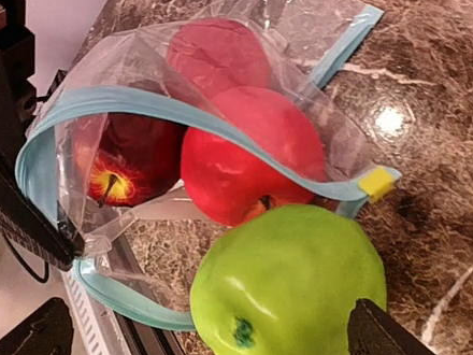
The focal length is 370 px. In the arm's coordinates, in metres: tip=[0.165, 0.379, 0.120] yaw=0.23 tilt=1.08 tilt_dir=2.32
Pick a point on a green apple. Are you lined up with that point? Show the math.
Green apple: pixel (277, 286)
Where the gripper would land if lowered straight down: (262, 317)
Error right in the image ≈ 0.004 m
Error up in the image ≈ 0.010 m
Image right, in the arm's axes = (cos(yaw), sin(yaw)) = (cos(0.23), sin(0.23)) = (0.974, 0.228)
Image up, in the arm's axes = (-sin(yaw), cos(yaw)) = (-0.228, 0.974)
Move = error right × image right + error up × image up = 0.004 × (0.974, 0.228) + 0.010 × (-0.228, 0.974) = (0.002, 0.011) m
New position = tip + move = (0.165, 0.379) + (0.002, 0.011) = (0.167, 0.390) m
Distance to move = √(0.002² + 0.011²) = 0.011 m
Lined up (within 0.02 m)? 0.011 < 0.02, so yes
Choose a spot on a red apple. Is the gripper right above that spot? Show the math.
Red apple: pixel (232, 186)
Where the gripper would land if lowered straight down: (262, 317)
Error right in the image ≈ -0.032 m
Error up in the image ≈ 0.058 m
Image right, in the arm's axes = (cos(yaw), sin(yaw)) = (cos(0.23), sin(0.23)) = (0.974, 0.228)
Image up, in the arm's axes = (-sin(yaw), cos(yaw)) = (-0.228, 0.974)
Move = error right × image right + error up × image up = -0.032 × (0.974, 0.228) + 0.058 × (-0.228, 0.974) = (-0.044, 0.049) m
New position = tip + move = (0.165, 0.379) + (-0.044, 0.049) = (0.121, 0.428) m
Distance to move = √((-0.044)² + 0.049²) = 0.066 m
Lined up (within 0.02 m)? 0.066 ≥ 0.02, so no
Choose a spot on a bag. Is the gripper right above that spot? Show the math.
Bag: pixel (125, 178)
Where the gripper would land if lowered straight down: (262, 317)
Error right in the image ≈ -0.093 m
Error up in the image ≈ 0.071 m
Image right, in the arm's axes = (cos(yaw), sin(yaw)) = (cos(0.23), sin(0.23)) = (0.974, 0.228)
Image up, in the arm's axes = (-sin(yaw), cos(yaw)) = (-0.228, 0.974)
Move = error right × image right + error up × image up = -0.093 × (0.974, 0.228) + 0.071 × (-0.228, 0.974) = (-0.107, 0.048) m
New position = tip + move = (0.165, 0.379) + (-0.107, 0.048) = (0.058, 0.427) m
Distance to move = √((-0.107)² + 0.048²) = 0.117 m
Lined up (within 0.02 m)? 0.117 ≥ 0.02, so no
